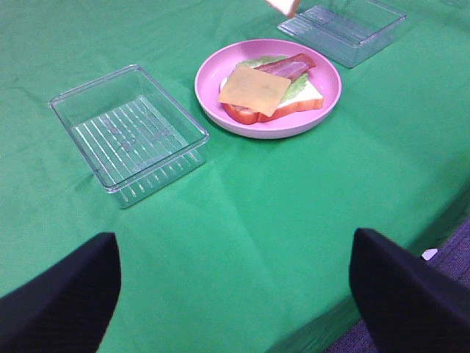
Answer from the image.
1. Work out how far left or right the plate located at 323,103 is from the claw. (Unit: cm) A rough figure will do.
Maybe 13 cm to the right.
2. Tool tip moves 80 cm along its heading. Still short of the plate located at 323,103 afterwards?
no
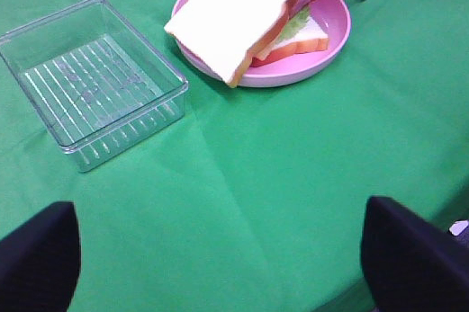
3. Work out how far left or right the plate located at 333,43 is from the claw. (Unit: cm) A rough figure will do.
Maybe 14 cm to the right.
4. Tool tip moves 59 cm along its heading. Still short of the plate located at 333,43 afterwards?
no
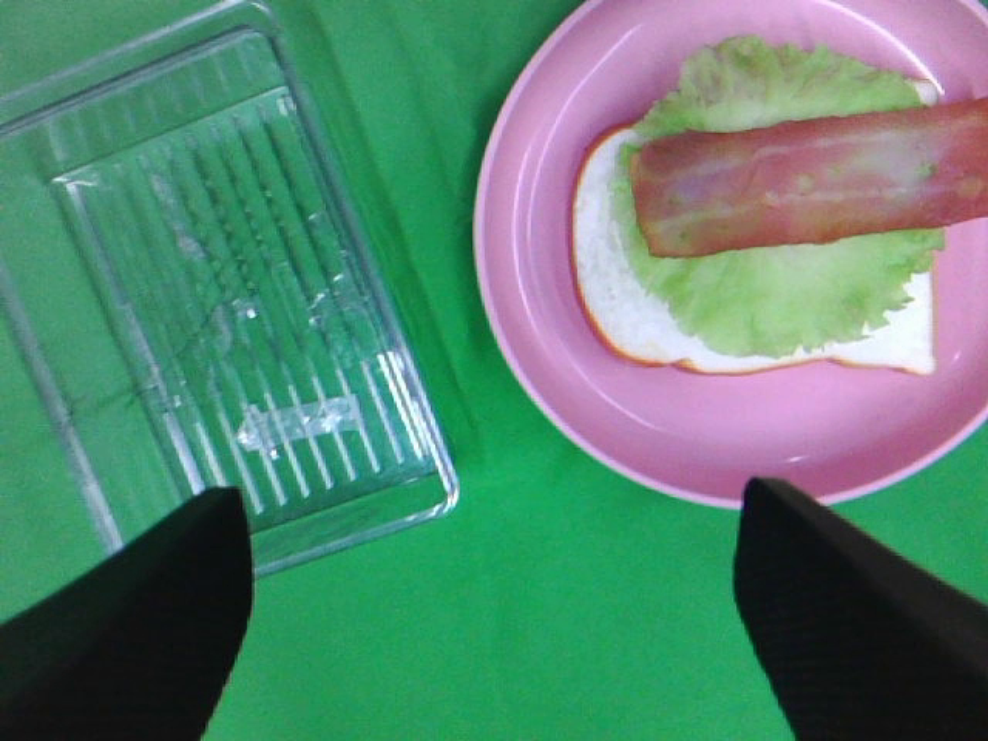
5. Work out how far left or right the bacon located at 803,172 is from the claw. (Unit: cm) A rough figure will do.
Maybe 11 cm to the right.
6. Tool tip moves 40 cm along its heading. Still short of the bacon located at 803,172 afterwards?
no
